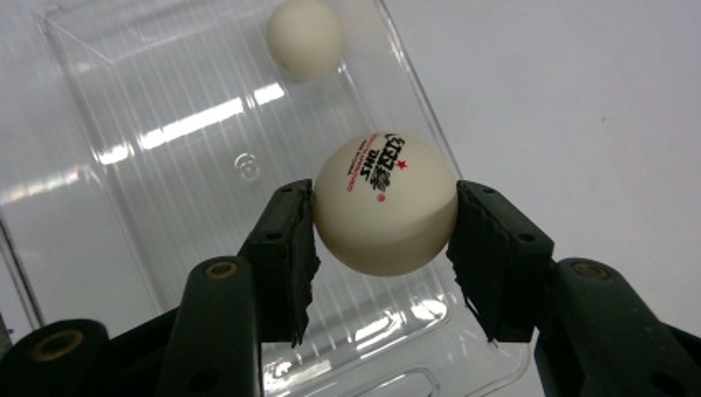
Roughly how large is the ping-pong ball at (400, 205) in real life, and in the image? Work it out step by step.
True size: about 3.9 cm
Edges: (314, 205), (457, 205)
Apparent size = 457 - 314 = 143 px
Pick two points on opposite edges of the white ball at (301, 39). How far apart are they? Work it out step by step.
True size: about 3.7 cm
Edges: (267, 39), (343, 39)
Apparent size = 343 - 267 = 76 px
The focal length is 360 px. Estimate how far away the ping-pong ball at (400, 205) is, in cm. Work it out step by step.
Distance = focal length * true size / apparent size = 360 * 3.9 / 143 = 9.8 cm
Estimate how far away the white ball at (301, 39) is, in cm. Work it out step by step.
Distance = focal length * true size / apparent size = 360 * 3.7 / 76 = 17.5 cm
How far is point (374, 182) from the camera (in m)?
0.09
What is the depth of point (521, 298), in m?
0.07
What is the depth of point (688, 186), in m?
0.23
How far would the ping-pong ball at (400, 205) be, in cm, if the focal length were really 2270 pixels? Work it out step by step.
Distance = focal length * true size / apparent size = 2270 * 3.9 / 143 = 61.9 cm
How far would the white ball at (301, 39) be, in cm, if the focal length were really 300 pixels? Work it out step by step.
Distance = focal length * true size / apparent size = 300 * 3.7 / 76 = 14.6 cm
